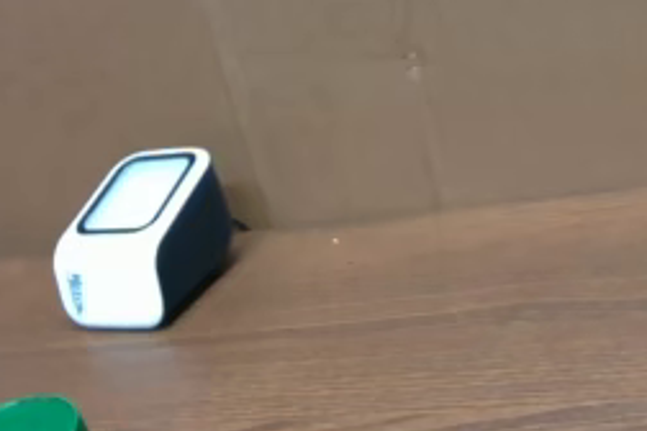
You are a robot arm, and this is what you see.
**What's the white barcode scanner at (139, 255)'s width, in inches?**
4.6 in.

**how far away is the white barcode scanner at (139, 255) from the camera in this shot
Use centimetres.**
55.2 cm.

